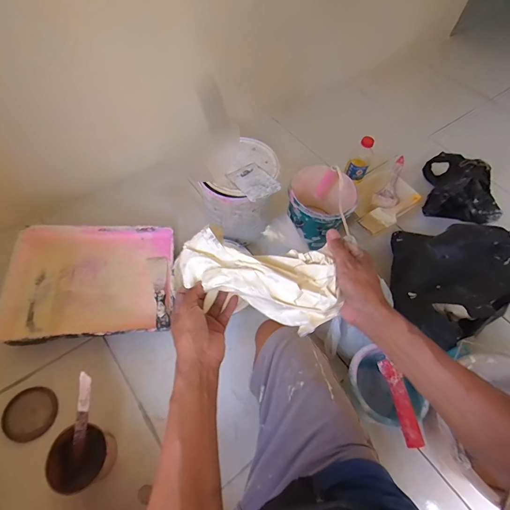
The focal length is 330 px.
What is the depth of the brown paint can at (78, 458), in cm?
58.4
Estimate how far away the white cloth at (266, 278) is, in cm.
43.7
